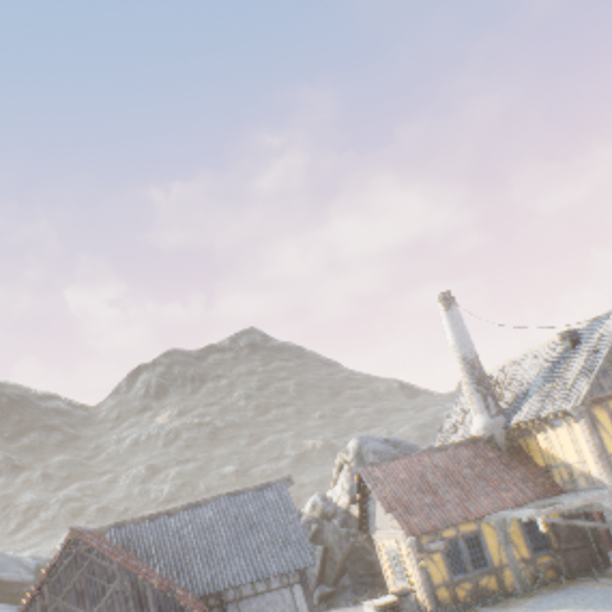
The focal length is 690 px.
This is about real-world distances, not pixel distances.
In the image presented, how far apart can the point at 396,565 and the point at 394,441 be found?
1140 cm

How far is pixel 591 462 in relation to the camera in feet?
84.7

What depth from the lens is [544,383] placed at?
28877 mm

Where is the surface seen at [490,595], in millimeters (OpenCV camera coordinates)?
(6464, 10653, 25921)

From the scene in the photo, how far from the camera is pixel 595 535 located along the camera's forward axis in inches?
1051

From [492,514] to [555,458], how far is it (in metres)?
3.35

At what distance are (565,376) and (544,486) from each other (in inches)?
171

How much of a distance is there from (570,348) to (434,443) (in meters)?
10.5

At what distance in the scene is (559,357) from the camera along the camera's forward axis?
2931 cm

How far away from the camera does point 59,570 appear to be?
17651 mm

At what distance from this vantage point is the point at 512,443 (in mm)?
29713

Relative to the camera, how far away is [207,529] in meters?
24.9

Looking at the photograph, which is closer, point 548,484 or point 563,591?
point 563,591

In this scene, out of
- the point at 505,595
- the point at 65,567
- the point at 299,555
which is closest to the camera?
the point at 65,567

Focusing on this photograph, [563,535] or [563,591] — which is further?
[563,535]

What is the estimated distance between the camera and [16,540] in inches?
2936

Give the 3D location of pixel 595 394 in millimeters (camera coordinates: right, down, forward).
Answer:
(9904, 3220, 25860)

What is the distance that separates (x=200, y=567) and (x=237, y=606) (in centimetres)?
183

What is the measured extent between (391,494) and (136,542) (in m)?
10.0

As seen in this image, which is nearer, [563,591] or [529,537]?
[563,591]

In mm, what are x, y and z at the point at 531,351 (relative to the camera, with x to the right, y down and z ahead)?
(9830, 2186, 32820)

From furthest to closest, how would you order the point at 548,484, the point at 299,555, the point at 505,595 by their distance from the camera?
the point at 548,484 → the point at 505,595 → the point at 299,555

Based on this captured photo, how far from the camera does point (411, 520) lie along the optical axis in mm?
26263
